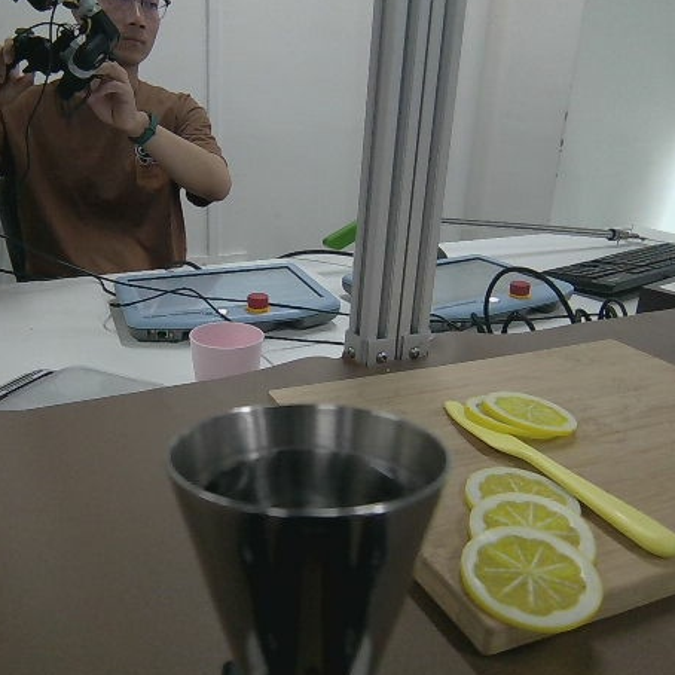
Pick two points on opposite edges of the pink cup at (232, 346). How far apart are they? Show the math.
Real size: about 6.9 cm
Opposite edges: (192, 353), (261, 342)
Apparent size = sqrt((261 - 192)^2 + (353 - 342)^2) = 70 px
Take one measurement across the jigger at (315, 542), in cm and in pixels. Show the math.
Real size: about 3.5 cm
Opposite edges: (194, 542), (421, 542)
Apparent size = 421 - 194 = 227 px
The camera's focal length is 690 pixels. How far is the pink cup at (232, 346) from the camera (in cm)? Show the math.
Distance = focal length * real size / apparent size = 690 * 6.9 / 70 = 68.0 cm
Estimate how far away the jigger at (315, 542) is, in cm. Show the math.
Distance = focal length * real size / apparent size = 690 * 3.5 / 227 = 10.6 cm
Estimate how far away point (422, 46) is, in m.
0.489
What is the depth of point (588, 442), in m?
0.429
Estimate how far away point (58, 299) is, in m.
1.072
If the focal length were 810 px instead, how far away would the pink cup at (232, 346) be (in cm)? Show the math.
Distance = focal length * real size / apparent size = 810 * 6.9 / 70 = 79.8 cm
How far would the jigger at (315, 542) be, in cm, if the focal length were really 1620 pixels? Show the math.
Distance = focal length * real size / apparent size = 1620 * 3.5 / 227 = 25.0 cm
